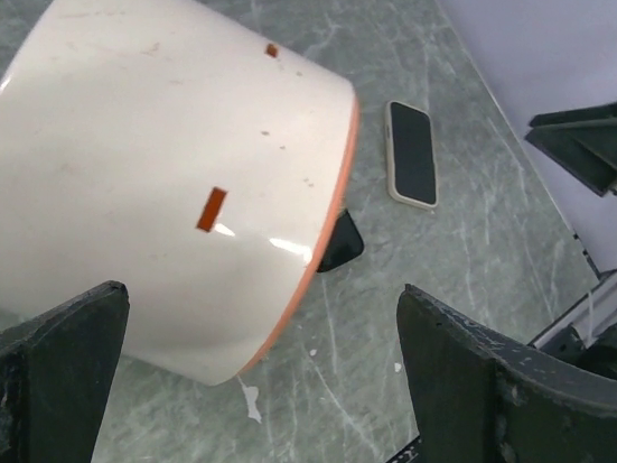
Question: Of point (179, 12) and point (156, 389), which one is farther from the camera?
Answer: Point (156, 389)

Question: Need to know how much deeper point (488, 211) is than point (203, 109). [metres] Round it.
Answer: 0.47 metres

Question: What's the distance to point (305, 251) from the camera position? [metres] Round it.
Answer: 0.25 metres

